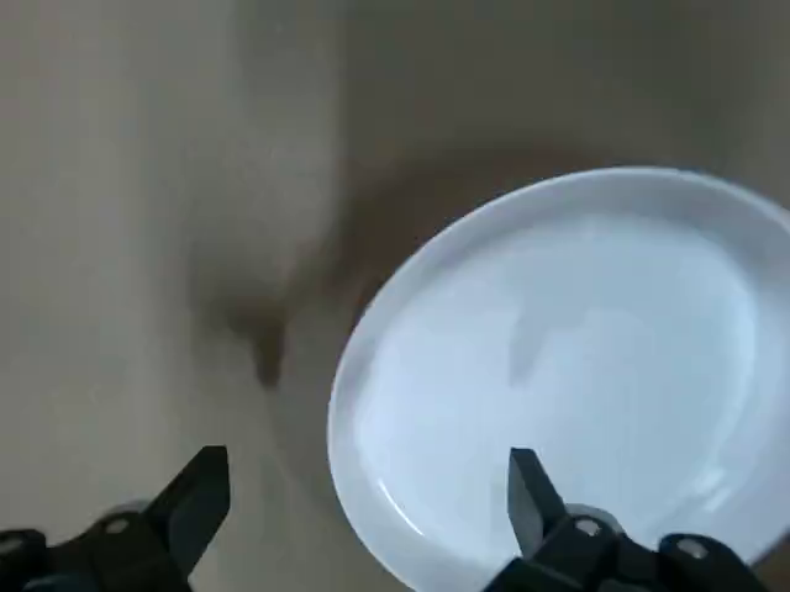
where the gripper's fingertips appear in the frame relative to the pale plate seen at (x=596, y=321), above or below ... below
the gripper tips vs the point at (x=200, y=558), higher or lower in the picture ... higher
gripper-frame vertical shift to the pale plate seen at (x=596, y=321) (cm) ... 4.1 up
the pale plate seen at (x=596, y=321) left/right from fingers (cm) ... 8.1 right
